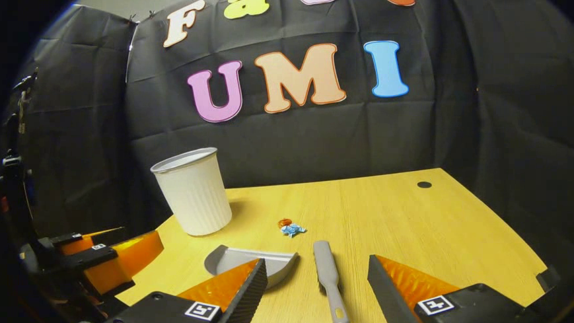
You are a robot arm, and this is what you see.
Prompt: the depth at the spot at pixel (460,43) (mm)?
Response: 656 mm

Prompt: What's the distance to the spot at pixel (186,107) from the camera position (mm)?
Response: 1000 mm

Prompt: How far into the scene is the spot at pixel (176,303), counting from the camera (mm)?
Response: 80 mm

